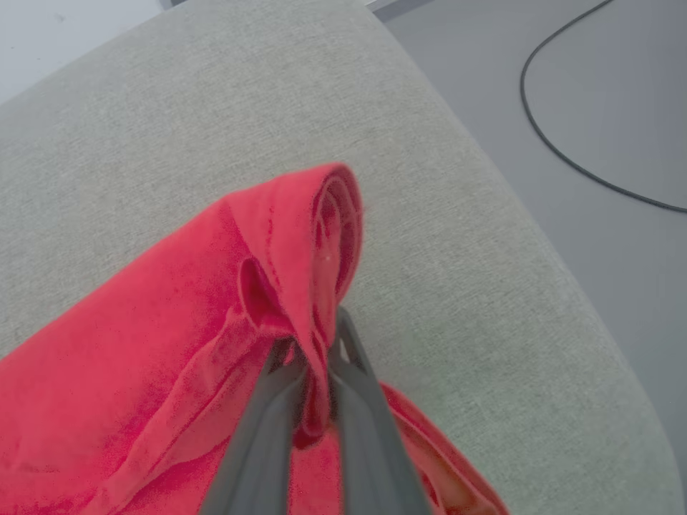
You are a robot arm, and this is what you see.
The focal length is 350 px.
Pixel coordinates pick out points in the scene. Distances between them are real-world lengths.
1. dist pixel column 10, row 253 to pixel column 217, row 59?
Best guess: 20.8 cm.
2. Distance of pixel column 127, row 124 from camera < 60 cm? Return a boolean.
true
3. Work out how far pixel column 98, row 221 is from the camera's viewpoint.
23.5 cm or so.
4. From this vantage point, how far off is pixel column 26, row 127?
Around 27.2 cm.
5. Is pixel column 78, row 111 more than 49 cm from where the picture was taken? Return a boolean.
false
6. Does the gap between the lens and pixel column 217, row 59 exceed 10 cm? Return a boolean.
true
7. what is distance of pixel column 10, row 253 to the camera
Somewhere near 23.0 cm.
